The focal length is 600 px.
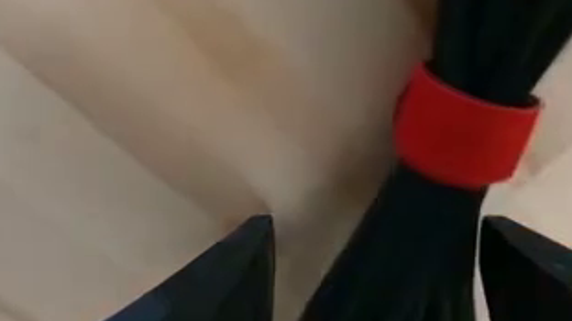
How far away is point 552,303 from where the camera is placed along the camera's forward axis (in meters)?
0.08

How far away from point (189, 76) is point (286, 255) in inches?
1.53

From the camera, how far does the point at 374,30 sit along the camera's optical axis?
0.10 m

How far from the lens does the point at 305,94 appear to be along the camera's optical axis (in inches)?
3.95

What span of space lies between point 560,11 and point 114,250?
8.3 centimetres

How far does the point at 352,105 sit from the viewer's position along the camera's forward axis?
4.05 inches

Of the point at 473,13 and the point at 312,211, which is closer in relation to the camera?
the point at 473,13

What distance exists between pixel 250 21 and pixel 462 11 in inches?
1.31

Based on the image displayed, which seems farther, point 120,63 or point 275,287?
point 275,287

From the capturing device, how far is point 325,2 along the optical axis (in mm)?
95

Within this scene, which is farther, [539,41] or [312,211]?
[312,211]

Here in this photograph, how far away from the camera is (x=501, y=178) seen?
97 millimetres

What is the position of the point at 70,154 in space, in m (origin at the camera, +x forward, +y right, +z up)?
(0.097, -0.034, 0.001)

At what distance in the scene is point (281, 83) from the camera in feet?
0.32

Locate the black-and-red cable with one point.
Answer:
(453,132)

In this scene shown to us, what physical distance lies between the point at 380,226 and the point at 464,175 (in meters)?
0.02

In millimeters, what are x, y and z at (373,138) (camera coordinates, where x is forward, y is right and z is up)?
(106, 16, 4)

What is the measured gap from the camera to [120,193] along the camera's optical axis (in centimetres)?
10.1
